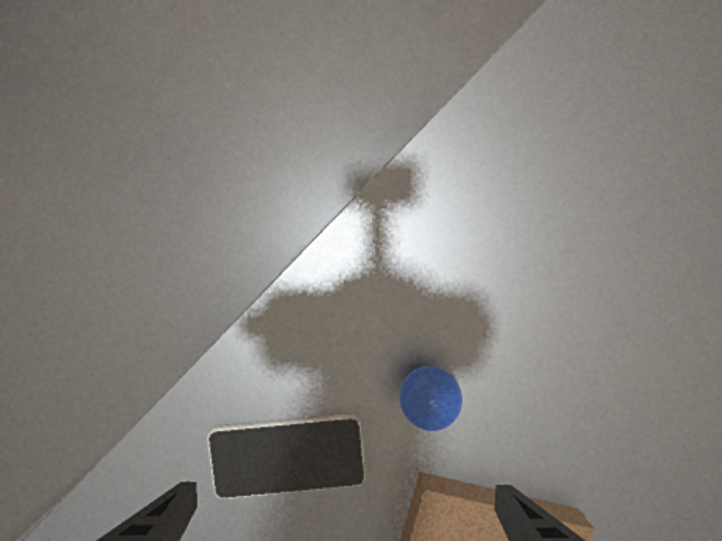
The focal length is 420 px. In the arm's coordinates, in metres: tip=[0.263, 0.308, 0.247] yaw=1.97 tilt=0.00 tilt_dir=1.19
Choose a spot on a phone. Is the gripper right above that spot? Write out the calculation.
Phone: at (286, 455)
Where the gripper would land: (349, 311)
Error right in the picture ≈ -0.057 m
Error up in the picture ≈ -0.141 m
Picture right, in the arm's axes = (cos(yaw), sin(yaw)) = (cos(1.97), sin(1.97)) = (-0.389, 0.921)
Picture up, in the arm's axes = (-sin(yaw), cos(yaw)) = (-0.921, -0.389)
Move = error right × picture right + error up × picture up = -0.057 × (-0.389, 0.921) + (-0.141) × (-0.921, -0.389) = (0.152, 0.002) m
Goal = tip + move = (0.263, 0.308) + (0.152, 0.002) = (0.415, 0.310) m
Distance to move = √(0.152² + 0.002²) = 0.152 m
Lined up (within 0.02 m)? 0.152 ≥ 0.02, so no
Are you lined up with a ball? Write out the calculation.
Ball: at (430, 398)
Where the gripper would land: (349, 311)
Error right in the picture ≈ 0.070 m
Error up in the picture ≈ -0.062 m
Picture right, in the arm's axes = (cos(yaw), sin(yaw)) = (cos(1.97), sin(1.97)) = (-0.389, 0.921)
Picture up, in the arm's axes = (-sin(yaw), cos(yaw)) = (-0.921, -0.389)
Move = error right × picture right + error up × picture up = 0.070 × (-0.389, 0.921) + (-0.062) × (-0.921, -0.389) = (0.030, 0.089) m
Goal = tip + move = (0.263, 0.308) + (0.030, 0.089) = (0.293, 0.397) m
Distance to move = √(0.030² + 0.089²) = 0.094 m
Lined up (within 0.02 m)? 0.094 ≥ 0.02, so no
